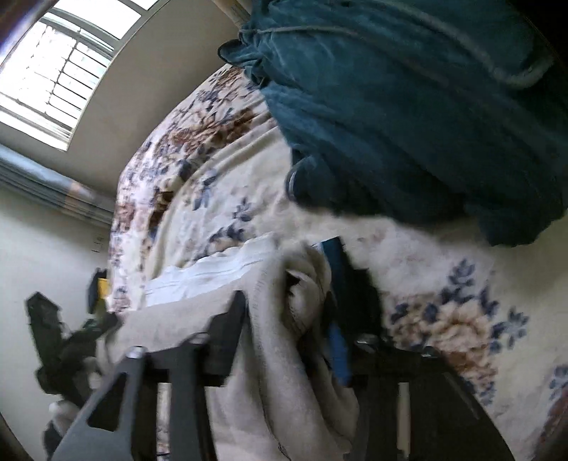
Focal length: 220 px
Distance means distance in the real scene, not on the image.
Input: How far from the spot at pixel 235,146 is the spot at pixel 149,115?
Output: 1032 mm
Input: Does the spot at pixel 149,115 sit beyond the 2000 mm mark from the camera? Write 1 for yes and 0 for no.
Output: 0
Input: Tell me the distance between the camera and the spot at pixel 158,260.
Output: 574 mm
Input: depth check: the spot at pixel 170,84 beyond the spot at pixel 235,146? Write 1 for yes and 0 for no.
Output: 1
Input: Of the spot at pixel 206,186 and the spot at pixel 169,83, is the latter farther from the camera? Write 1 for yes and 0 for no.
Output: 1
